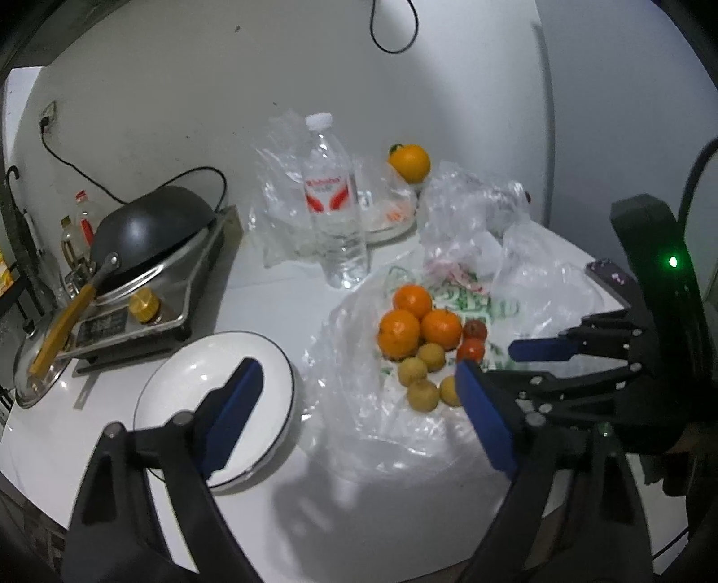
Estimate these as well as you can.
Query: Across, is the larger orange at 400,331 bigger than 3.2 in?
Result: no
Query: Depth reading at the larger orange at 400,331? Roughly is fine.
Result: around 9 in
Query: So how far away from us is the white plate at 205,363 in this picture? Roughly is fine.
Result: around 10 in
